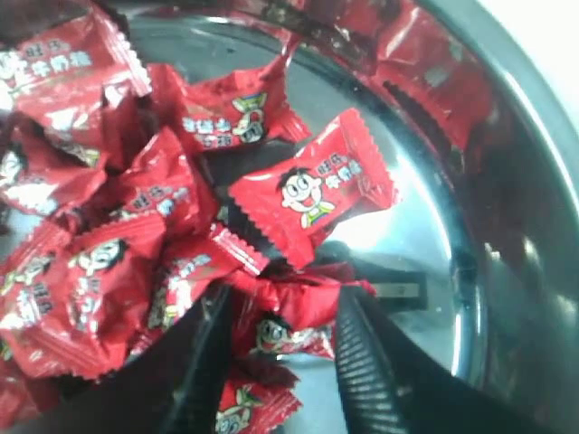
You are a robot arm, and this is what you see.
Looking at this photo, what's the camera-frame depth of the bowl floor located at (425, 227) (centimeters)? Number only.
13.8
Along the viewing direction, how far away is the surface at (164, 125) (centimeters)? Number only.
12.0
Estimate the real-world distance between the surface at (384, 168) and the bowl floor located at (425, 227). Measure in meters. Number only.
0.023
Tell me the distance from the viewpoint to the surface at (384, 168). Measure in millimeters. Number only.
135
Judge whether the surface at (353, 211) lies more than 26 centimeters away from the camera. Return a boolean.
false
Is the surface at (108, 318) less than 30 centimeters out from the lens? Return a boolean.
true
